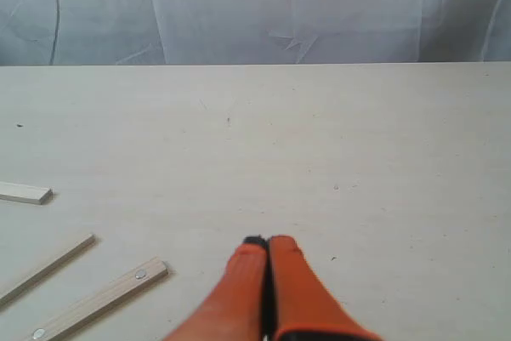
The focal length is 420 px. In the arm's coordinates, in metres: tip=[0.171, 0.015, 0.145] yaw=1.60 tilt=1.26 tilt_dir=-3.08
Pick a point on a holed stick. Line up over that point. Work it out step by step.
Holed stick: at (92, 309)
Spot straight below the gripper: below the picture
Error right in the picture: about -0.136 m
Error up in the picture: about 0.094 m
Picture right, in the arm's axes = (cos(yaw), sin(yaw)) = (cos(1.60), sin(1.60)) = (-0.029, 1.000)
Picture up, in the arm's axes = (-sin(yaw), cos(yaw)) = (-1.000, -0.029)
Move = error right * picture right + error up * picture up = -0.136 * (-0.029, 1.000) + 0.094 * (-1.000, -0.029) = (-0.090, -0.139) m
Target = tip + move = (0.171, 0.015) + (-0.090, -0.139) = (0.081, -0.124) m
Distance to move = sqrt((-0.090)^2 + (-0.139)^2) = 0.166 m
Lined up before moving (within 0.02 m)? 0.166 >= 0.02, so no
